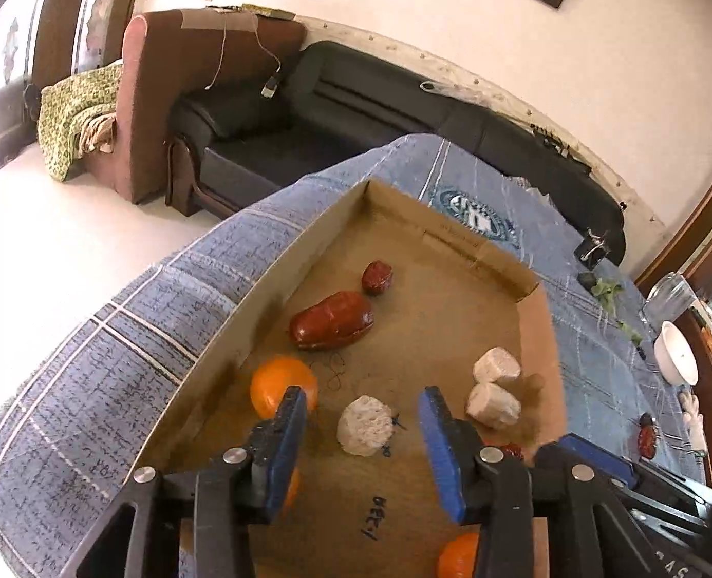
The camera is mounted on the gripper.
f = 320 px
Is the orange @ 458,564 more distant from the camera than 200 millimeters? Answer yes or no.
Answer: no
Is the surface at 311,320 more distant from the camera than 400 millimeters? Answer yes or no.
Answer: no
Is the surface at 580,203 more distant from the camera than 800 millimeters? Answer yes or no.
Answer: yes
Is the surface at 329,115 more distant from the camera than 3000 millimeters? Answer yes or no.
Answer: no
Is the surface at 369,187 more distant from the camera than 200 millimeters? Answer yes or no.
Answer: yes
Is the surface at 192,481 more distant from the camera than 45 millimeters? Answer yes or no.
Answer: yes
